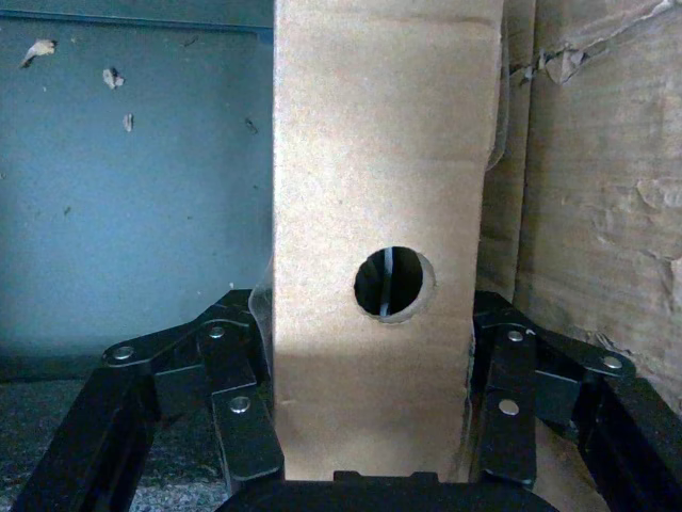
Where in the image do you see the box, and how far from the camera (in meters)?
(371,159), 0.107 meters

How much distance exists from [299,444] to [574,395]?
0.068 metres

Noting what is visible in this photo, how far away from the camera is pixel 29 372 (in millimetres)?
240

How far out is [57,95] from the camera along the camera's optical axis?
0.685 ft

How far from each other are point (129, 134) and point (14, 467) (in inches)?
5.76

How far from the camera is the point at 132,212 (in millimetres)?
227

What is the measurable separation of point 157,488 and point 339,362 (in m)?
0.098

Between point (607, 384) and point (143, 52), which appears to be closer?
point (607, 384)

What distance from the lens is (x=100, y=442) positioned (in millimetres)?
79

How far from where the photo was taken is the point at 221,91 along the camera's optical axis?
0.218 m

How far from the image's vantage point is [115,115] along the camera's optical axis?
0.702ft

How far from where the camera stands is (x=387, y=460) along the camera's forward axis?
12.2cm

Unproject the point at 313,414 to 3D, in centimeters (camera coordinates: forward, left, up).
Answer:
(11.8, 0.7, -4.0)

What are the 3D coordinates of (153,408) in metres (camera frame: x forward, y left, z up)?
(0.105, 0.043, -0.035)

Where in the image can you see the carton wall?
(647, 212)

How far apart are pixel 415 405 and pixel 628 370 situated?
50 millimetres

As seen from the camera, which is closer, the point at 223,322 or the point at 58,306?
the point at 223,322

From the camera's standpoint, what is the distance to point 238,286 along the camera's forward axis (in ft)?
0.799
